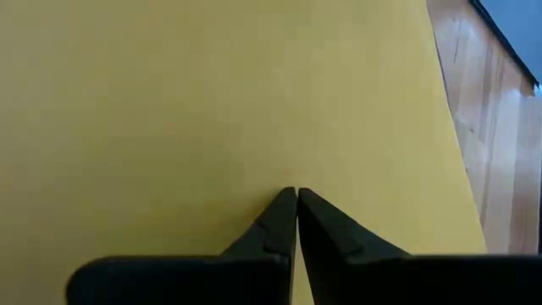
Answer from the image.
Pixel (x=141, y=219) lies at roughly 8 centimeters from the camera.
The range from the camera to pixel (x=74, y=262) is 7 centimeters.
The photo places pixel (x=273, y=205) at a depth of 9 centimeters.
Pixel (x=360, y=24) and pixel (x=294, y=225) differ in depth, and the closer of them is pixel (x=294, y=225).
